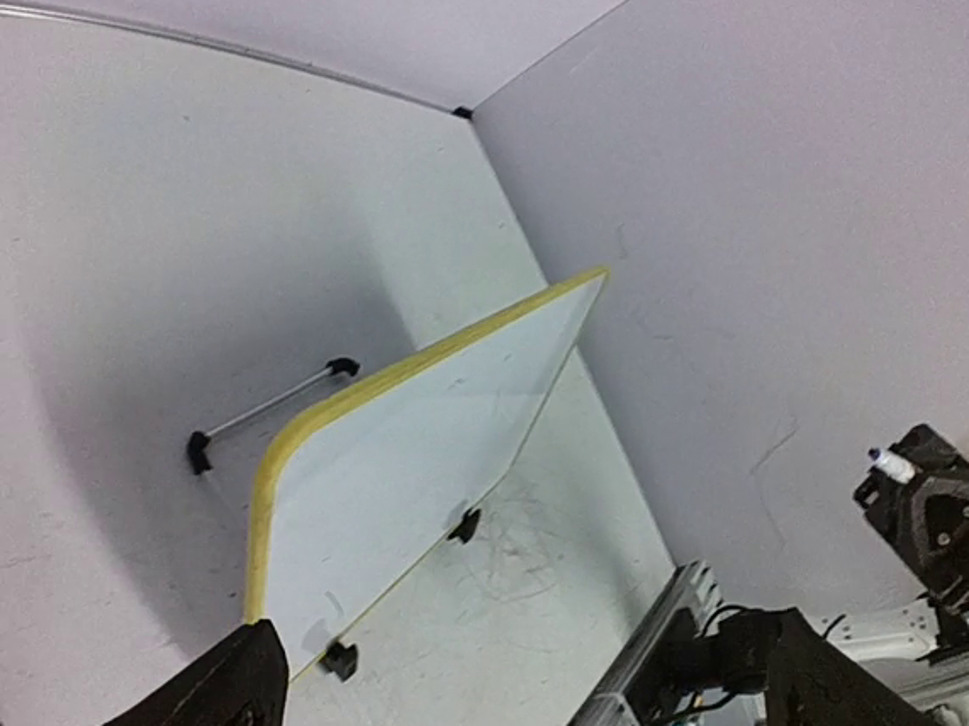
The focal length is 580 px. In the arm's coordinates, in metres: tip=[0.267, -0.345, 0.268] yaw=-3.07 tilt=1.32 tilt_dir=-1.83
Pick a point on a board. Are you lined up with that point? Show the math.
Board: pixel (367, 479)
Spot straight below the gripper: (136, 682)
Offset right in the image ≈ 0.028 m
Offset up in the image ≈ 0.089 m
Image right, in the arm's axes = (cos(yaw), sin(yaw)) = (cos(-3.07), sin(-3.07)) = (-0.997, -0.072)
Image up, in the arm's axes = (-sin(yaw), cos(yaw)) = (0.072, -0.997)
Move = offset right × image right + offset up × image up = 0.028 × (-0.997, -0.072) + 0.089 × (0.072, -0.997) = (-0.022, -0.091) m
New position = tip + move = (0.267, -0.345) + (-0.022, -0.091) = (0.245, -0.436) m
Length of the move = √((-0.022)² + (-0.091)²) = 0.094 m
Lined up (within 0.02 m)? 0.094 ≥ 0.02, so no
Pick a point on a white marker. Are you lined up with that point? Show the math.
White marker: pixel (891, 463)
Spot straight below the gripper: (136, 682)
Offset right in the image ≈ 0.181 m
Offset up in the image ≈ 0.094 m
Image right, in the arm's axes = (cos(yaw), sin(yaw)) = (cos(-3.07), sin(-3.07)) = (-0.997, -0.072)
Image up, in the arm's axes = (-sin(yaw), cos(yaw)) = (0.072, -0.997)
Move = offset right × image right + offset up × image up = 0.181 × (-0.997, -0.072) + 0.094 × (0.072, -0.997) = (-0.174, -0.107) m
New position = tip + move = (0.267, -0.345) + (-0.174, -0.107) = (0.093, -0.452) m
Length of the move = √((-0.174)² + (-0.107)²) = 0.204 m
Lined up (within 0.02 m)? 0.204 ≥ 0.02, so no
